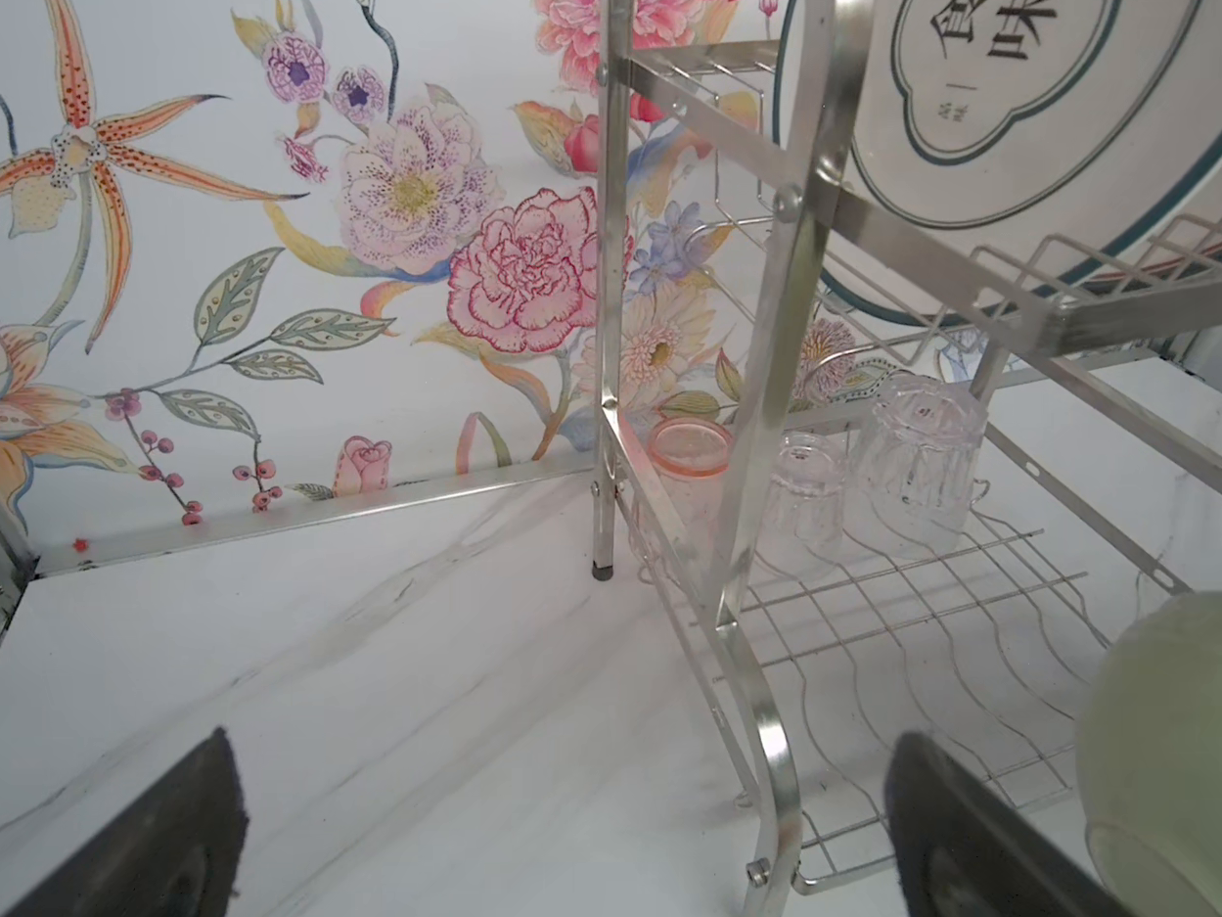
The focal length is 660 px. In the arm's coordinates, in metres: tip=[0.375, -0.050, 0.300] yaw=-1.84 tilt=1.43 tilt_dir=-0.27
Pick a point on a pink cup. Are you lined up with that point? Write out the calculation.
Pink cup: pixel (695, 445)
Going straight down, the gripper lands: below the picture
Gap right in the picture ≈ 0.087 m
Gap up in the picture ≈ 0.274 m
Picture right, in the arm's axes = (cos(yaw), sin(yaw)) = (cos(-1.84), sin(-1.84)) = (-0.266, -0.964)
Picture up, in the arm's axes = (-sin(yaw), cos(yaw)) = (0.964, -0.266)
Move = gap right * picture right + gap up * picture up = 0.087 * (-0.266, -0.964) + 0.274 * (0.964, -0.266) = (0.241, -0.157) m
Target = tip + move = (0.375, -0.050) + (0.241, -0.157) = (0.616, -0.207) m
Distance to move = sqrt(0.241^2 + (-0.157)^2) = 0.288 m
Lined up (within 0.02 m)? 0.288 >= 0.02, so no
